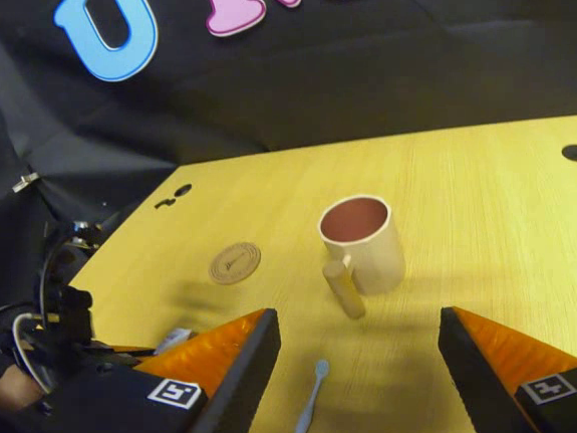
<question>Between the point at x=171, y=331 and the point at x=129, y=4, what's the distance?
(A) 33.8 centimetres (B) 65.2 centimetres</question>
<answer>B</answer>
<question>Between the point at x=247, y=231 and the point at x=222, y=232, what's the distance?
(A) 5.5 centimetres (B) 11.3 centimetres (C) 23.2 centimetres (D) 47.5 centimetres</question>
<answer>A</answer>
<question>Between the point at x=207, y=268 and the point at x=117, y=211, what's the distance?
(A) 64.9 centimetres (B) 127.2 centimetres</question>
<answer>A</answer>
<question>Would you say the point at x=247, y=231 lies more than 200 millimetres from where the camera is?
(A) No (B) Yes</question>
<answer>B</answer>
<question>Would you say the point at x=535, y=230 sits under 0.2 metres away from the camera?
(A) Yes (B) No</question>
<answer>B</answer>
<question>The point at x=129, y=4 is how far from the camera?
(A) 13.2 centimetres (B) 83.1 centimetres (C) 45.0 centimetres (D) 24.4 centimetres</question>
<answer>C</answer>
